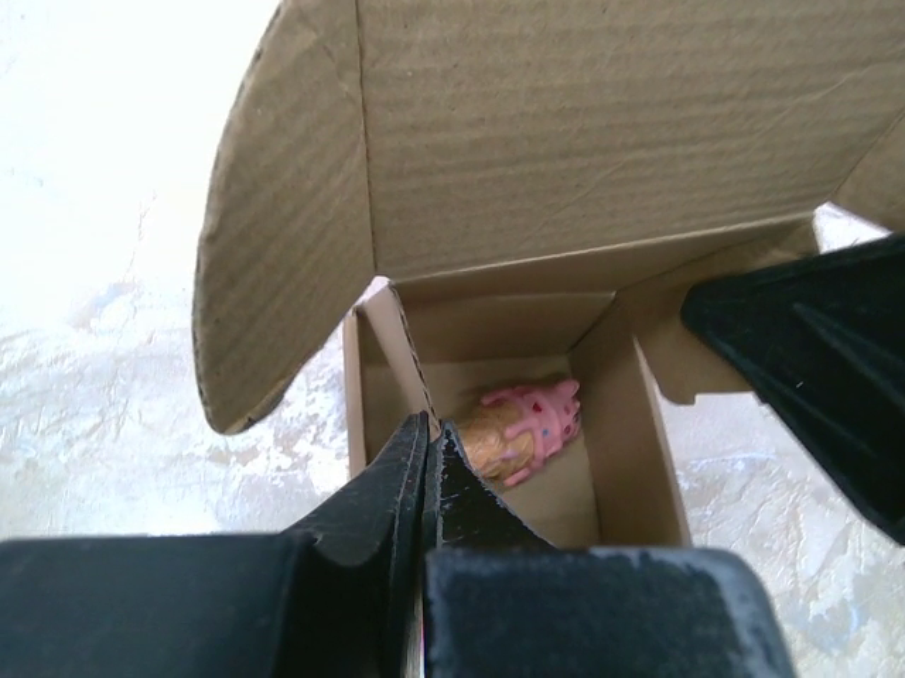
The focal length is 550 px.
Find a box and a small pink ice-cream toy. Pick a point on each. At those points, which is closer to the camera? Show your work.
Box: pixel (545, 165), depth ≈ 9.3 cm
Small pink ice-cream toy: pixel (523, 424), depth ≈ 22.4 cm
Comparison: 9.3 < 22.4
Closer: box
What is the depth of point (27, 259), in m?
0.245
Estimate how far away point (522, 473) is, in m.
0.230
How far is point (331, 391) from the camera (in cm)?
24.9
